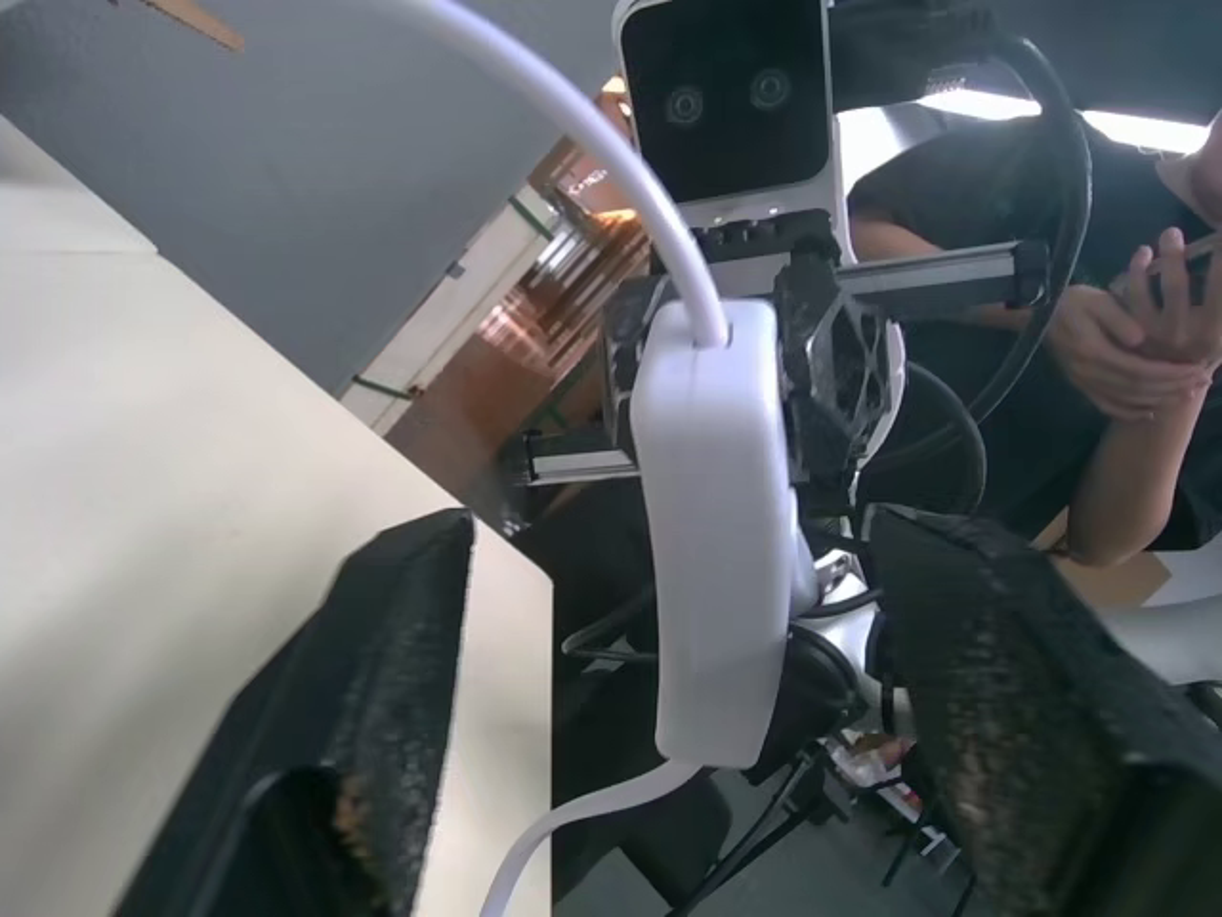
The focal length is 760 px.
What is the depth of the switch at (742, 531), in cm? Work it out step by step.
Actual size ~ 1.6 cm
Edge pixels: (651, 539), (799, 527)
Apparent size = sqrt((799 - 651)**2 + (539 - 527)**2) = 148 px
Distance = focal length * actual size / apparent size = 760 * 1.6 / 148 = 8.2 cm
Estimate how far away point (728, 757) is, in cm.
9.9
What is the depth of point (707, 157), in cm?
16.6
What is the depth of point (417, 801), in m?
0.074
